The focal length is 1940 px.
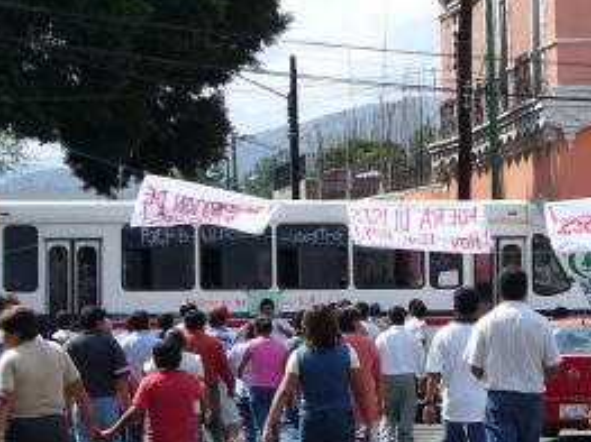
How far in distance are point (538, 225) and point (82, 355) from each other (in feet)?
53.5

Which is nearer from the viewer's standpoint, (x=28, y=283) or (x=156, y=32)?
(x=28, y=283)

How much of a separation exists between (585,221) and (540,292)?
2357 millimetres

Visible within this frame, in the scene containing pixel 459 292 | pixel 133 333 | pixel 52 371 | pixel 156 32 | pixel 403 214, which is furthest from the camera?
pixel 156 32

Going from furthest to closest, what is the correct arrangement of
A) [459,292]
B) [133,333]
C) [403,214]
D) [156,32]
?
[156,32] → [403,214] → [133,333] → [459,292]

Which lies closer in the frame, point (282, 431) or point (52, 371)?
point (52, 371)

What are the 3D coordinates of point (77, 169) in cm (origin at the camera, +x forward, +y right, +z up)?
(4339, -484, 114)

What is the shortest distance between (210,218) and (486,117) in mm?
15963

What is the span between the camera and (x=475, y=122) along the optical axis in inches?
1837

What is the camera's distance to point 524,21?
40665 mm

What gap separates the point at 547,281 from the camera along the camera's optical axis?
32430 mm

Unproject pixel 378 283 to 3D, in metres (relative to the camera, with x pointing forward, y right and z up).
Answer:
(33.08, 1.42, -1.07)

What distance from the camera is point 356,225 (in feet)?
103

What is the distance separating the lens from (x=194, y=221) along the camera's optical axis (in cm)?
3053

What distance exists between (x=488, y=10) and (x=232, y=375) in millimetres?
16995

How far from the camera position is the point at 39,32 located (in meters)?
37.7

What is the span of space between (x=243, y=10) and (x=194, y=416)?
31211 mm

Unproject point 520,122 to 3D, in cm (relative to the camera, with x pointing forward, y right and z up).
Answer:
(4074, 473, 208)

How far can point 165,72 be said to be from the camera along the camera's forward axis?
131ft

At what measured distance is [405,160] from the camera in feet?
230

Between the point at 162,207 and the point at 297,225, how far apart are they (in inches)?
129

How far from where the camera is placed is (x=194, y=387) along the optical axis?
12.9m

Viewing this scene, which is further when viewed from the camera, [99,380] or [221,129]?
[221,129]
